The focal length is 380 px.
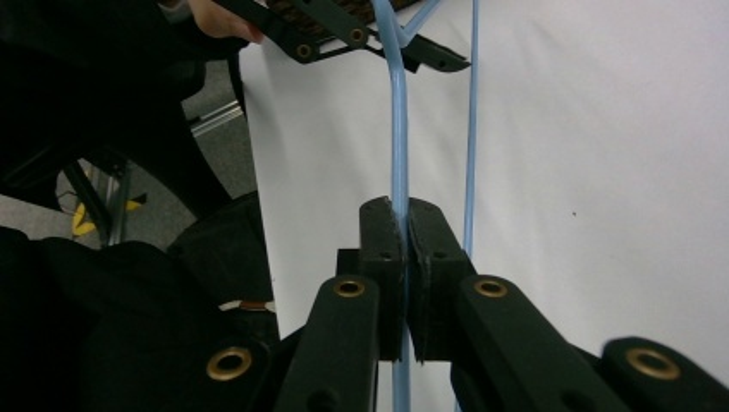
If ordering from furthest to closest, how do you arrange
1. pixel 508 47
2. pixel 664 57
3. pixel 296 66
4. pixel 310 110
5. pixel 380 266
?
pixel 296 66
pixel 310 110
pixel 508 47
pixel 664 57
pixel 380 266

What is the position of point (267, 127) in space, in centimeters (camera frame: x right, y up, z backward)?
(-8.6, 6.9, -33.3)

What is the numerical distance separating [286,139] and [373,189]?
101mm

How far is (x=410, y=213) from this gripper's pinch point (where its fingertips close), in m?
0.009

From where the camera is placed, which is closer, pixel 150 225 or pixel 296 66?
pixel 296 66

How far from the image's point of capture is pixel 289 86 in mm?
353

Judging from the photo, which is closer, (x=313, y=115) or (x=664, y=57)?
(x=664, y=57)

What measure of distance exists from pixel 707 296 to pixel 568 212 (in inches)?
2.83

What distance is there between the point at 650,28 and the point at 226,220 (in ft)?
1.37

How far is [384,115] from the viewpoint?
0.30 m

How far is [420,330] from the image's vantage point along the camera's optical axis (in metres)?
0.08

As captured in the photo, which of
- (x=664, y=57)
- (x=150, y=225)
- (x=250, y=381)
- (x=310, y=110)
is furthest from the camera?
(x=150, y=225)

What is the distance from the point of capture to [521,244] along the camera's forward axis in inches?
8.51

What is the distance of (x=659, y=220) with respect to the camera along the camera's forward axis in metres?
0.20

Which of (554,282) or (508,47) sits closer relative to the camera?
(554,282)

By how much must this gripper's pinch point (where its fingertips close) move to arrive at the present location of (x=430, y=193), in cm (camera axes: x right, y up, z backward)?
(3.6, 1.5, -13.9)

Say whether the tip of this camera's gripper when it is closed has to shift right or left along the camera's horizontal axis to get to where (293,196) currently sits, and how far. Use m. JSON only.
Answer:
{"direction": "left", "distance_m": 0.063}

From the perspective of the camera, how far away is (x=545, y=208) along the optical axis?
0.728 feet

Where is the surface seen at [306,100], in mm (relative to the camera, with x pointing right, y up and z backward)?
(-51, 94, -335)

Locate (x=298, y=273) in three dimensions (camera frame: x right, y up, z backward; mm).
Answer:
(-44, -46, -251)

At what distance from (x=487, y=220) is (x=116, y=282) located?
0.31 m

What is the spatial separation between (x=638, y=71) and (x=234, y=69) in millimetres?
370

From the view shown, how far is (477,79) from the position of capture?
28.7cm

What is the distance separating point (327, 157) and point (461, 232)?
122 millimetres

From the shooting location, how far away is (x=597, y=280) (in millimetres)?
195

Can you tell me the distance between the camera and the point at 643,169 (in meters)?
0.22

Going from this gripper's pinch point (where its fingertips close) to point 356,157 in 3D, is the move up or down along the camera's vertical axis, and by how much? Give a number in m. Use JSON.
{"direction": "up", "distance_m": 0.044}
